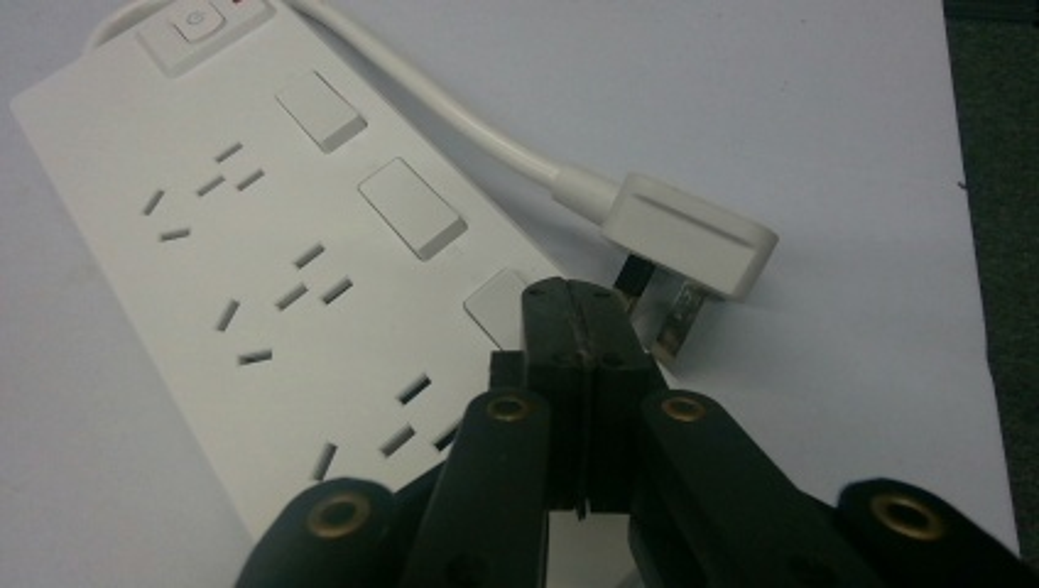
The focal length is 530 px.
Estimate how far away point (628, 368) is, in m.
0.076
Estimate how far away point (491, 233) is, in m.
0.129
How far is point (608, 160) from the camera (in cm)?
16.5
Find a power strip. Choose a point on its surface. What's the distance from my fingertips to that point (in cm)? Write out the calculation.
Where the fingertips would meet: at (560, 324), depth: about 11.2 cm
Power strip: at (319, 268), depth: about 13.0 cm
Forward = object depth - fingertip depth = 13.0 - 11.2 = 1.8 cm
Right of the fingertips: about -5.7 cm
Down from the fingertips: about -1.3 cm
Total distance = sqrt(forward^2 + right^2 + down^2) = sqrt(1.8^2 + (-5.7)^2 + (-1.3)^2) = 6.1 cm
